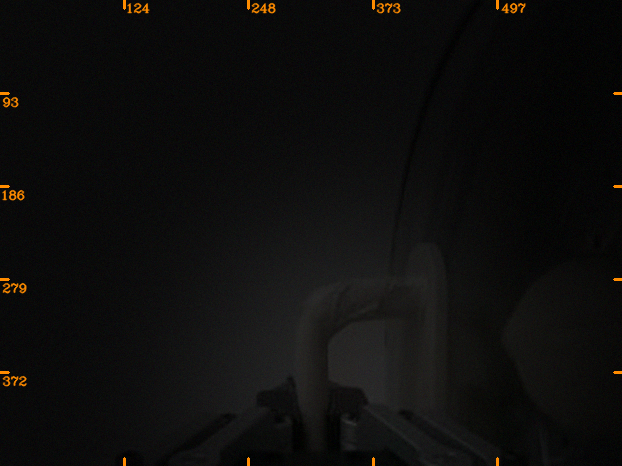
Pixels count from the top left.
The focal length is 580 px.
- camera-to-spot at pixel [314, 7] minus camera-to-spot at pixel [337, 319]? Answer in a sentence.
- Compared with the spot at pixel [337, 319], the spot at pixel [314, 7] is farther from the lens by 12.1 inches.
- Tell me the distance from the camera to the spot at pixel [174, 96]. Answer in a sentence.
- The range from the camera to the spot at pixel [174, 96] is 19.6 inches.
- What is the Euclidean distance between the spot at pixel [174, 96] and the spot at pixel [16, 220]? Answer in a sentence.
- The Euclidean distance from the spot at pixel [174, 96] to the spot at pixel [16, 220] measures 6.6 inches.
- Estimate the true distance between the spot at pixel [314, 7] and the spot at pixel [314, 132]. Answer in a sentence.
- A straight line from the spot at pixel [314, 7] to the spot at pixel [314, 132] would be 4.2 inches long.
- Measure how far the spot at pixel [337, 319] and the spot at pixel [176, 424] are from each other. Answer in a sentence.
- distance from the spot at pixel [337, 319] to the spot at pixel [176, 424] is roughly 13.4 inches
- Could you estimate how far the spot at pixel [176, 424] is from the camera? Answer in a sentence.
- Along the camera's viewing axis, the spot at pixel [176, 424] is 19.5 inches out.
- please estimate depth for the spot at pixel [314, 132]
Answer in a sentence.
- The depth of the spot at pixel [314, 132] is 20.6 inches.
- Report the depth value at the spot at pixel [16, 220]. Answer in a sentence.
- The picture puts the spot at pixel [16, 220] at a depth of 18.6 inches.
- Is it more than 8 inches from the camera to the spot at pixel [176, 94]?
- Yes.
